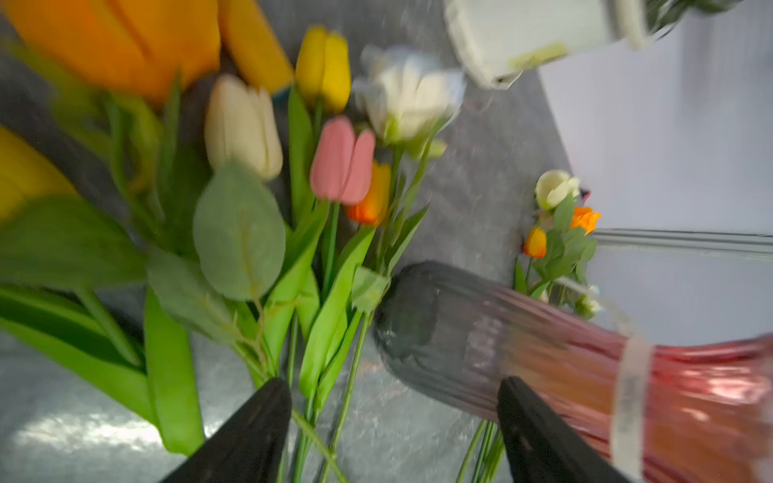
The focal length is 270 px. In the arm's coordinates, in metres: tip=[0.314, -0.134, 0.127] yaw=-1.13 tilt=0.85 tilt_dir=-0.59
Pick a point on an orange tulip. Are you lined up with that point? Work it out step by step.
Orange tulip: pixel (368, 212)
Spot straight below the gripper: (283, 321)
Gap right in the image: about 0.055 m
Gap up in the image: about 0.060 m
Image right, in the arm's axes = (cos(yaw), sin(yaw)) = (cos(-1.13), sin(-1.13)) = (0.427, -0.904)
Image up, in the arm's axes = (-sin(yaw), cos(yaw)) = (0.904, 0.427)
Move = gap right * image right + gap up * image up = 0.055 * (0.427, -0.904) + 0.060 * (0.904, 0.427) = (0.078, -0.024) m
Goal = tip + move = (0.314, -0.134) + (0.078, -0.024) = (0.392, -0.158) m
Distance to move = sqrt(0.078^2 + (-0.024)^2) = 0.082 m
Lined up (within 0.02 m)? 0.082 >= 0.02, so no
